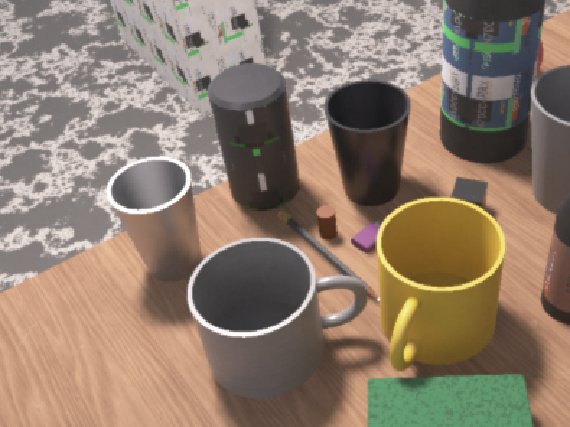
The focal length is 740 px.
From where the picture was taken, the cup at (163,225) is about 23.2 inches away.
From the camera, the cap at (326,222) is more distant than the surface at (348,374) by 3.4 inches.
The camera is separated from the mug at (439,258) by 23.6 inches.
